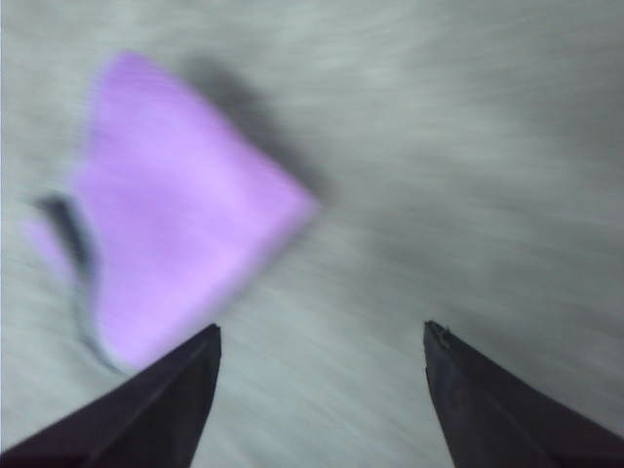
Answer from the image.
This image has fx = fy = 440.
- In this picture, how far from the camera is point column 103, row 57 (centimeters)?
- About 26.4 centimeters.
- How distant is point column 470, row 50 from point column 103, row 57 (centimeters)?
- Close to 20.9 centimeters.
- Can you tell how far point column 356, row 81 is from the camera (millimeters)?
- Roughly 203 millimeters.
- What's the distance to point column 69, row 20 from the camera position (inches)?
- It's roughly 11.1 inches from the lens.
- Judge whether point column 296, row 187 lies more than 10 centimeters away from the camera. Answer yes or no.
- Yes.
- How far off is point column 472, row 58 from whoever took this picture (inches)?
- Close to 7.3 inches.
